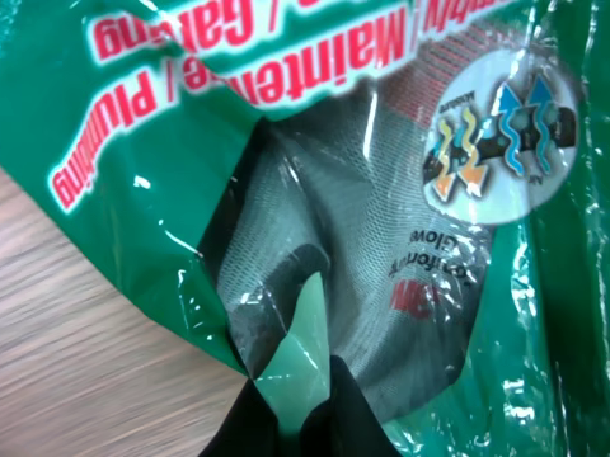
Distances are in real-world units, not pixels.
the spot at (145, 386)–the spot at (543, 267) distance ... 99 millimeters.
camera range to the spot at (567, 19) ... 87 millimeters.
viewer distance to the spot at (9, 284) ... 97 millimeters.
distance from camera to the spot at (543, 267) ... 96 millimeters.
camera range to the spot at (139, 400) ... 100 millimeters.
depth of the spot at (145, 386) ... 100 millimeters.
